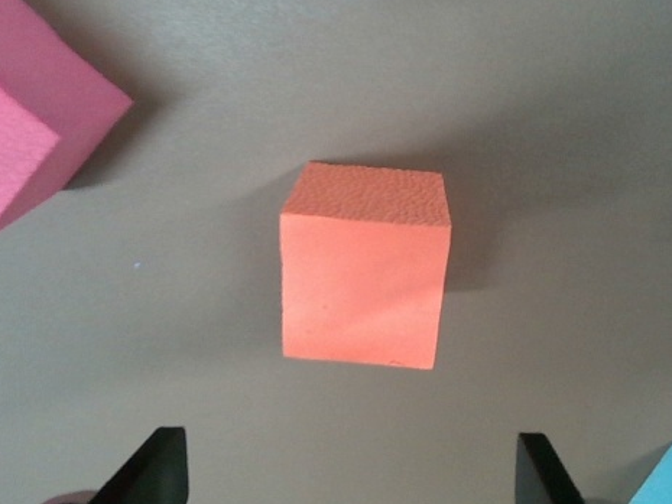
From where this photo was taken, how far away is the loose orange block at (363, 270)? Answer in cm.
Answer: It's roughly 20.3 cm from the lens.
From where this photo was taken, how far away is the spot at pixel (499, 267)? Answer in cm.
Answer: It's roughly 26.1 cm from the lens.
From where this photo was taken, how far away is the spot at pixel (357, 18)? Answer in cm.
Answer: It's roughly 22.0 cm from the lens.
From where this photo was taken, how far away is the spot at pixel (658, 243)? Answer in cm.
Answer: It's roughly 24.6 cm from the lens.
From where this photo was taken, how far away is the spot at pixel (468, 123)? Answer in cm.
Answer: It's roughly 23.3 cm from the lens.
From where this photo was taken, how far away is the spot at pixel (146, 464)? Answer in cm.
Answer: It's roughly 13.2 cm from the lens.
